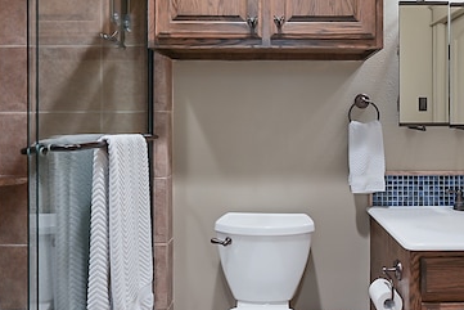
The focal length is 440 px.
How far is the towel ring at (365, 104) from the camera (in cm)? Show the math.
Edges: (347, 113), (380, 113)
True size ≈ 15.5 cm
Apparent size = 380 - 347 = 33 px
Depth = focal length × true size / apparent size = 440 × 15.5 / 33 = 206.7 cm
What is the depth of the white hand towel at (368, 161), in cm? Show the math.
Edges: (367, 121), (366, 194)
True size ≈ 33.1 cm
Apparent size = √((367 - 366)² + (194 - 121)²) = 73 px
Depth = focal length × true size / apparent size = 440 × 33.1 / 73 = 199.5 cm
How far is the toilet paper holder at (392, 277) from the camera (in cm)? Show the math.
Edges: (383, 266), (396, 293)
True size ≈ 11.3 cm
Apparent size = √((396 - 383)² + (293 - 266)²) = 30 px
Depth = focal length × true size / apparent size = 440 × 11.3 / 30 = 165.7 cm
